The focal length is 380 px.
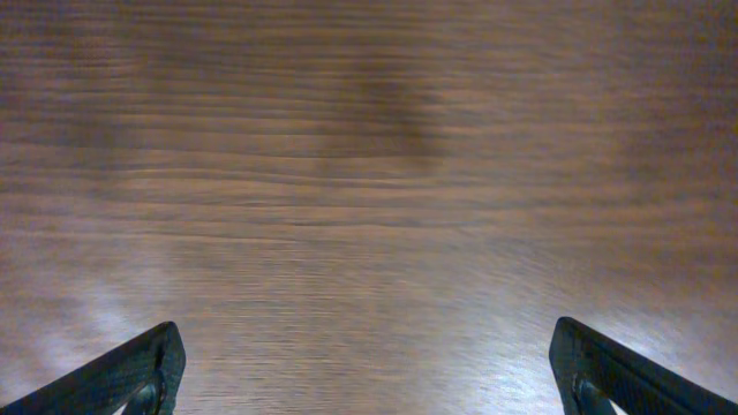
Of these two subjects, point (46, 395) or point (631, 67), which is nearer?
point (46, 395)

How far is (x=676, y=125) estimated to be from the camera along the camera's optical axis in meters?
0.127

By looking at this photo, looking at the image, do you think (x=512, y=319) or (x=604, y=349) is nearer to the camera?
(x=604, y=349)

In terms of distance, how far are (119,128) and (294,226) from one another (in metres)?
0.068

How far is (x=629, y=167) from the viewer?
131mm

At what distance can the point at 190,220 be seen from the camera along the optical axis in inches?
5.36

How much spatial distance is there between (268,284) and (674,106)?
156mm

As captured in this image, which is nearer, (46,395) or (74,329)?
(46,395)

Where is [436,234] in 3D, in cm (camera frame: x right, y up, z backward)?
(2.4, -0.9, -13.8)

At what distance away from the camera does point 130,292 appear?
0.144 m

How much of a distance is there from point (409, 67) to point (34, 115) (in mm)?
128

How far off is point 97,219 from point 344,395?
119mm

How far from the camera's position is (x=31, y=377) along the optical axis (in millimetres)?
156

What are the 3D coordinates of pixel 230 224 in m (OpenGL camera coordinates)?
(-0.051, -0.006, -0.136)

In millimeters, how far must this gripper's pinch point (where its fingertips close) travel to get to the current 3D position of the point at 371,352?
62

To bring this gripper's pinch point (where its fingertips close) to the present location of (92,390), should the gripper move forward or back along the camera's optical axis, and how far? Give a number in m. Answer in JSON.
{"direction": "back", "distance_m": 0.030}

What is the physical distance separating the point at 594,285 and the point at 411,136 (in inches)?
3.64

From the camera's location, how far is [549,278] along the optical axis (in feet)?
0.469

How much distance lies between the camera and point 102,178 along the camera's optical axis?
0.131 metres

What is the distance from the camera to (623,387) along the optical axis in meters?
0.070

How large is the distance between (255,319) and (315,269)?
0.033 metres

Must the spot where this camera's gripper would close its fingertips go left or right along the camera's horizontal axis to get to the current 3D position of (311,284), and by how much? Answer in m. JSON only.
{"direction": "left", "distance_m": 0.021}

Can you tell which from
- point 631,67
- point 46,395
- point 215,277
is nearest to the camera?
point 46,395

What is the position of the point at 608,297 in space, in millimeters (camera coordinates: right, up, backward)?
(93, -35, -146)

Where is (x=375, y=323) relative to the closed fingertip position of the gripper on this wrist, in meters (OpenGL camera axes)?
(0.003, -0.012, -0.053)

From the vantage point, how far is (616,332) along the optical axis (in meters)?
0.150

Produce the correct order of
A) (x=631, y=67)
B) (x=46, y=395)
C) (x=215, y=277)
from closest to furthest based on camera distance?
(x=46, y=395) < (x=631, y=67) < (x=215, y=277)
